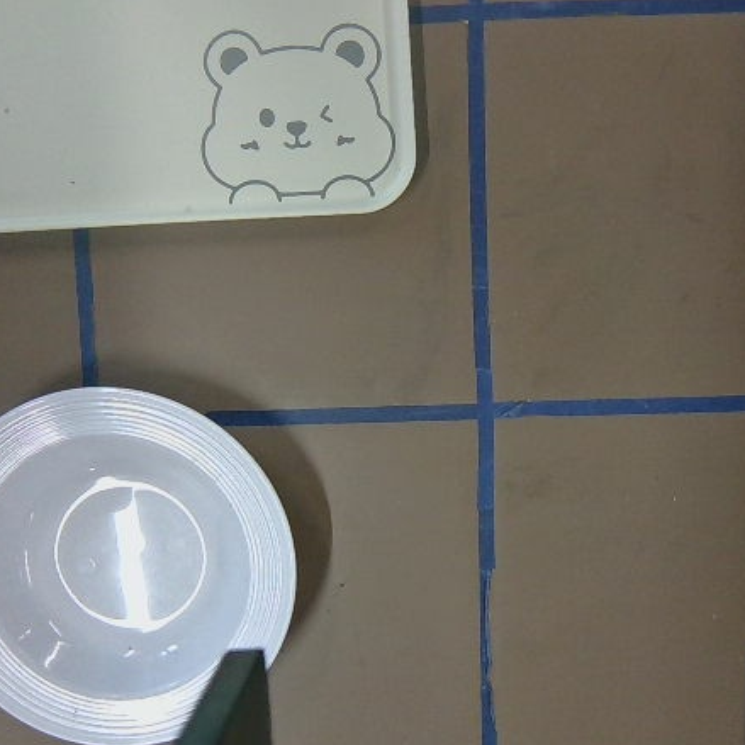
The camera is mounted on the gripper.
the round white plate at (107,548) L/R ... Left.
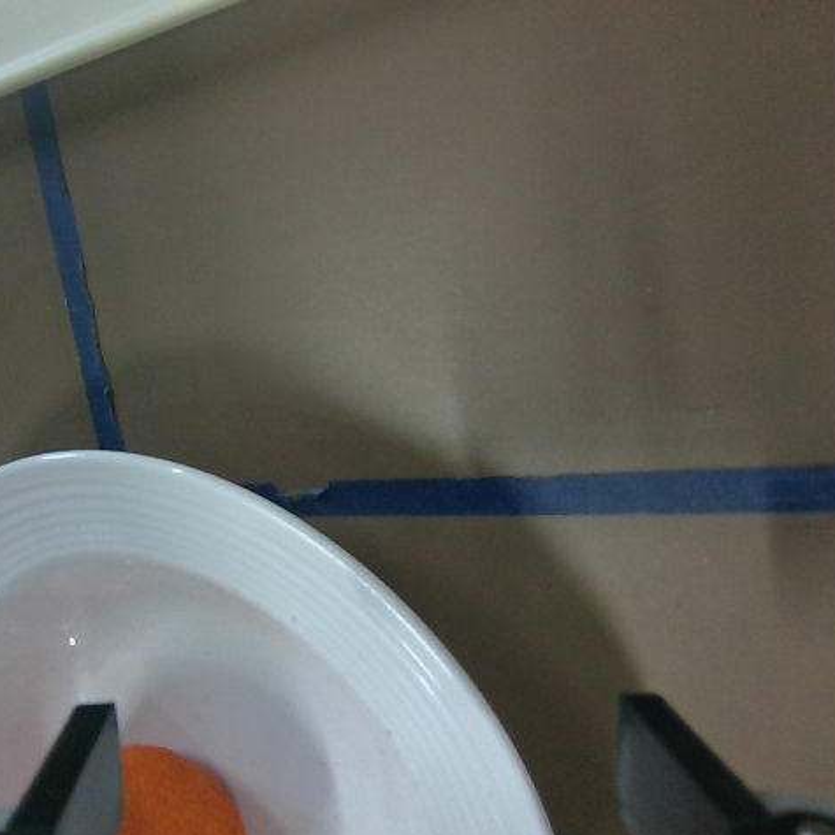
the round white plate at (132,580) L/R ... Left.
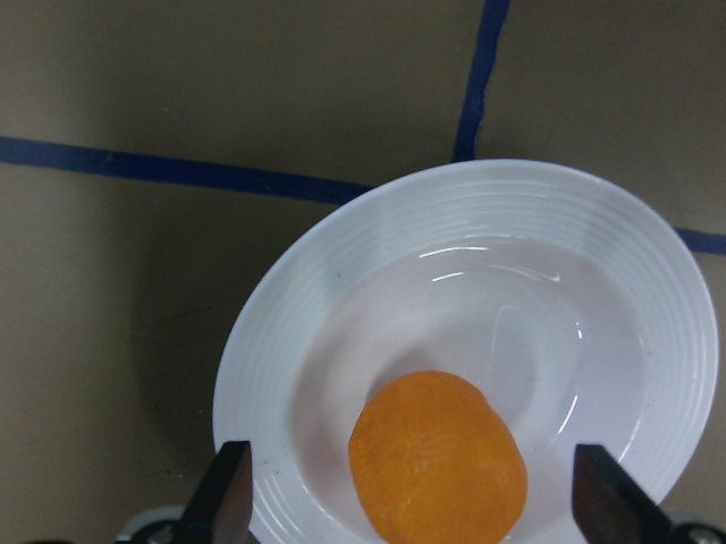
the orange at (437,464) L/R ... Right.
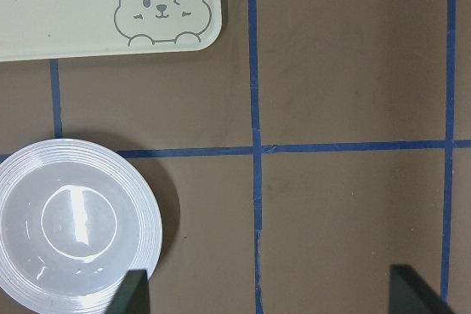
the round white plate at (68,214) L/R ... Left.
